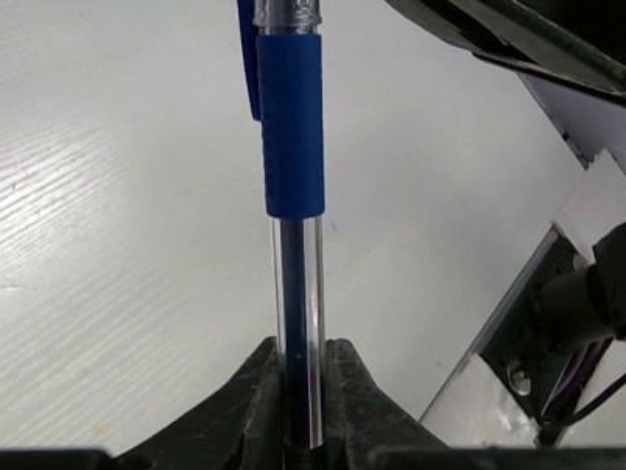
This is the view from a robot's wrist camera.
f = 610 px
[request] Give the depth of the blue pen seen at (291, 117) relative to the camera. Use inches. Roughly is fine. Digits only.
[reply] 4
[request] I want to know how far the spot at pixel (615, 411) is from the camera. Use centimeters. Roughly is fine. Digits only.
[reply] 54
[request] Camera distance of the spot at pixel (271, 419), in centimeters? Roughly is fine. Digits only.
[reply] 9
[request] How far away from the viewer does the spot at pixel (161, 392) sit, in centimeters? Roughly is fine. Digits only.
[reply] 32
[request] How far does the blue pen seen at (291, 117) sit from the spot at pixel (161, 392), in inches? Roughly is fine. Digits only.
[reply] 10
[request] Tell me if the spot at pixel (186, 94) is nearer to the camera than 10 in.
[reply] No
